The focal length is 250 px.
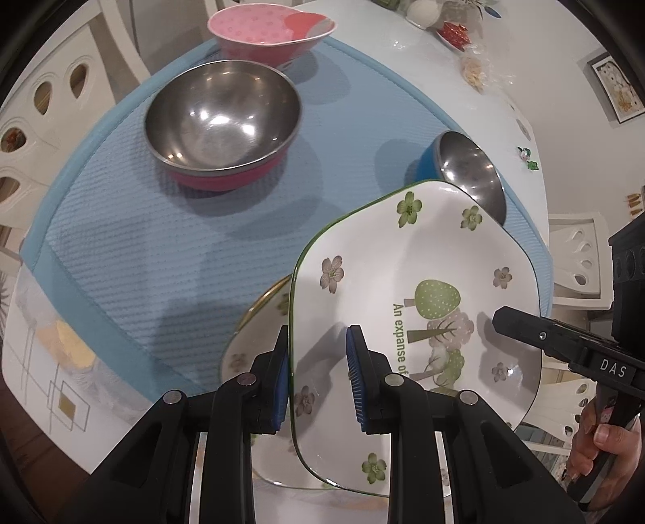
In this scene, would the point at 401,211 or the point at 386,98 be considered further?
the point at 386,98

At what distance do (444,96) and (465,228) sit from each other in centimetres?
39.8

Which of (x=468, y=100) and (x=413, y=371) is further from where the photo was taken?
(x=468, y=100)

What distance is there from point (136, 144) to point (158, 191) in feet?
0.234

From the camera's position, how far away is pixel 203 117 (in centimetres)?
19.3

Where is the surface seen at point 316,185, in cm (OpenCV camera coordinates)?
(-0.3, -8.1, 22.9)

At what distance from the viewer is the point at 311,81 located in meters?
0.249

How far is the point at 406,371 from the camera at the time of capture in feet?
0.486

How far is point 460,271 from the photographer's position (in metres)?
0.159

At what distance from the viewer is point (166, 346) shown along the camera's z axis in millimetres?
168

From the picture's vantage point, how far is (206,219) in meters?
0.194

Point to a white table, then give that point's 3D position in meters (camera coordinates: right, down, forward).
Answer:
(430,70), at (0.240, -0.431, 0.365)

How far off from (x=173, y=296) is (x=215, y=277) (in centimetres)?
4.0

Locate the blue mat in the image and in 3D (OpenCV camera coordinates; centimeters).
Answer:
[141, 241], at (-15.5, -2.4, 17.4)

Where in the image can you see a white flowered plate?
[403, 262]

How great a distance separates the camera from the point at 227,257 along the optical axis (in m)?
0.195

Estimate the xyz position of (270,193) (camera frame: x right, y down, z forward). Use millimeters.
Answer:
(-45, -69, 214)

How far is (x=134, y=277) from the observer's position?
0.168 m

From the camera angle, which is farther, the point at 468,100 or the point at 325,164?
the point at 468,100

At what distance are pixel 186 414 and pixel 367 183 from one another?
25.0 centimetres

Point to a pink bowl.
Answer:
[266, 28]
